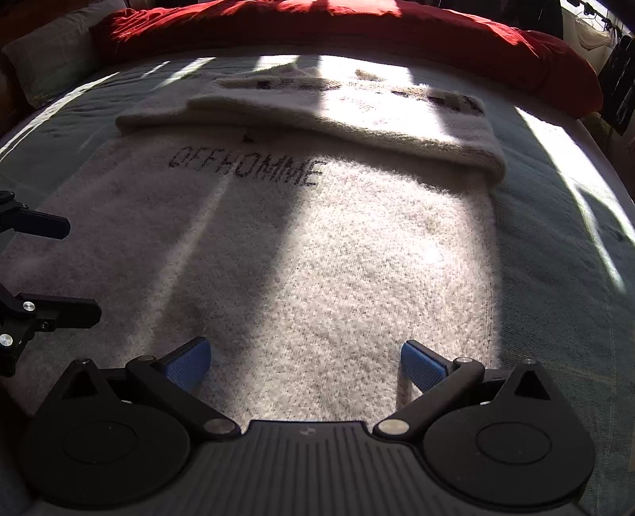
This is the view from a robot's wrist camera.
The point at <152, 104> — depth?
Estimated at 12.7 inches.
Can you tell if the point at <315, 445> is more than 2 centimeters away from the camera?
Yes.
